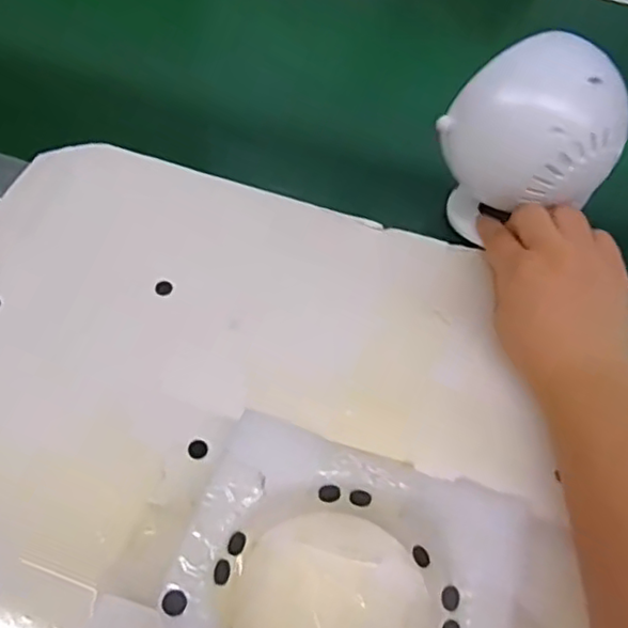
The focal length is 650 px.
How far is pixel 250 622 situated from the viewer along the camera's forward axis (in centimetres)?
31.2

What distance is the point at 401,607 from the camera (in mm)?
320

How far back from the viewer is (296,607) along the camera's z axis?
1.041 ft

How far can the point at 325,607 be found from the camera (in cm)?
31.9

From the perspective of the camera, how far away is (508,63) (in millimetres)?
363

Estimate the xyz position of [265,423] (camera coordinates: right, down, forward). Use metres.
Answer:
(-0.024, 0.053, 0.322)

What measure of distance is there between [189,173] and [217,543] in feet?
0.862

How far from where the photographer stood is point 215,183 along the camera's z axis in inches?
17.95

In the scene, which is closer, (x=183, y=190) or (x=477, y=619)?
(x=477, y=619)

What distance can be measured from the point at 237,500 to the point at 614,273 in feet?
0.786

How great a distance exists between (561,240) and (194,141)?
4.518 ft

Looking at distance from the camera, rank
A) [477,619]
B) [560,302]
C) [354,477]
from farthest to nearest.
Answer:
[560,302], [354,477], [477,619]

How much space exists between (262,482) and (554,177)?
0.760ft

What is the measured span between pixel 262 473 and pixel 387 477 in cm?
5.9

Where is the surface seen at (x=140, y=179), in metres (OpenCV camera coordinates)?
(-0.120, -0.093, 0.447)

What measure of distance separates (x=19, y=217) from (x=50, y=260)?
0.042 metres

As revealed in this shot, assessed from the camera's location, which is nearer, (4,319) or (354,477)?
(354,477)

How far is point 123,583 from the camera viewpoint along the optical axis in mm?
316

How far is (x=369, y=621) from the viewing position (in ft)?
1.037

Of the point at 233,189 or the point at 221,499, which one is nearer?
the point at 221,499

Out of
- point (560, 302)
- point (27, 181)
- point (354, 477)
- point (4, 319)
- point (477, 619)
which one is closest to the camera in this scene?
point (477, 619)

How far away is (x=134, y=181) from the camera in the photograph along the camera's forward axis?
1.462 feet

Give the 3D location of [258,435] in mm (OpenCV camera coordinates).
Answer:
(-27, 58, 320)
